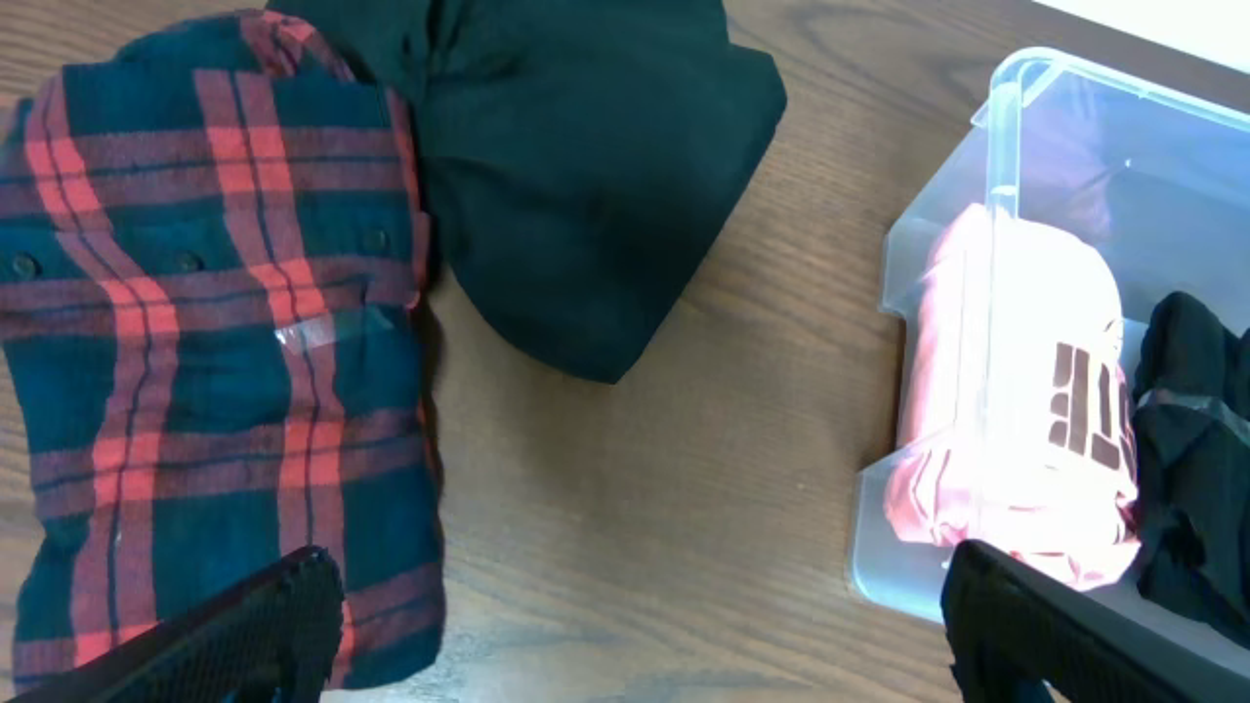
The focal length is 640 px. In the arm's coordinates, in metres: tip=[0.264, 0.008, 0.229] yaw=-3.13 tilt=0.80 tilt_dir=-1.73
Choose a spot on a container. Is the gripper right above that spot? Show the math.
Container: at (1096, 155)
Where the gripper would land: (543, 573)
Gap right in the image ≈ 0.265 m
Gap up in the image ≈ 0.205 m
Image right, in the arm's axes = (cos(yaw), sin(yaw)) = (cos(-3.13), sin(-3.13)) = (-1.000, -0.012)
Image up, in the arm's axes = (-sin(yaw), cos(yaw)) = (0.012, -1.000)
Move = gap right · image right + gap up · image up = 0.265 · (-1.000, -0.012) + 0.205 · (0.012, -1.000) = (-0.263, -0.208) m
Goal = tip + move = (0.264, 0.008) + (-0.263, -0.208) = (0.001, -0.200) m
Length of the move = √((-0.263)² + (-0.208)²) = 0.335 m
Lined up (within 0.02 m)? 0.335 ≥ 0.02, so no
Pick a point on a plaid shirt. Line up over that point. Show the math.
Plaid shirt: at (215, 227)
Where the gripper would land: (543, 573)
Gap right in the image ≈ -0.150 m
Gap up in the image ≈ 0.138 m
Image right, in the arm's axes = (cos(yaw), sin(yaw)) = (cos(-3.13), sin(-3.13)) = (-1.000, -0.012)
Image up, in the arm's axes = (-sin(yaw), cos(yaw)) = (0.012, -1.000)
Move = gap right · image right + gap up · image up = -0.150 · (-1.000, -0.012) + 0.138 · (0.012, -1.000) = (0.152, -0.136) m
Goal = tip + move = (0.264, 0.008) + (0.152, -0.136) = (0.416, -0.128) m
Length of the move = √(0.152² + (-0.136)²) = 0.204 m
Lined up before the move (within 0.02 m)? 0.204 ≥ 0.02, so no
